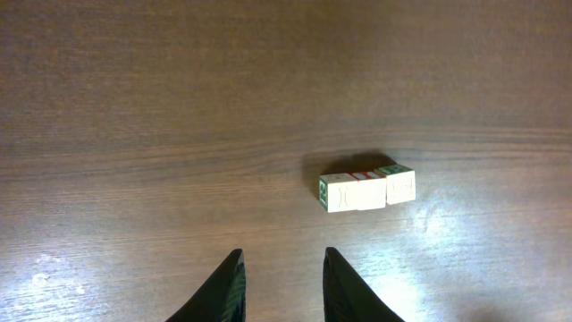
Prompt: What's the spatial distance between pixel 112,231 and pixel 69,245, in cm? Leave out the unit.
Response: 4.1

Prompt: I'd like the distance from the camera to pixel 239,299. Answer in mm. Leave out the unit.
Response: 87

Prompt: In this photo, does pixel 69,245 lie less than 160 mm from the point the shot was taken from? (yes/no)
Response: No.

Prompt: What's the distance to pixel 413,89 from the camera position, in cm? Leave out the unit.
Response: 30.1

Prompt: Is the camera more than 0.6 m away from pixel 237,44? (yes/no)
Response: No.

